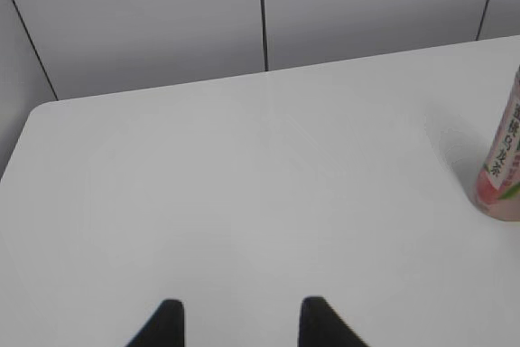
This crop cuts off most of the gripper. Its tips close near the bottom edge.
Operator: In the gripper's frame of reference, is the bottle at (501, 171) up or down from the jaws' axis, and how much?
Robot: It's 5.4 cm down.
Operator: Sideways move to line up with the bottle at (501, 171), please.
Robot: About 25.8 cm right.
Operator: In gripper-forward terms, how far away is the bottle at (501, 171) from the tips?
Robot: 32.0 cm ahead.
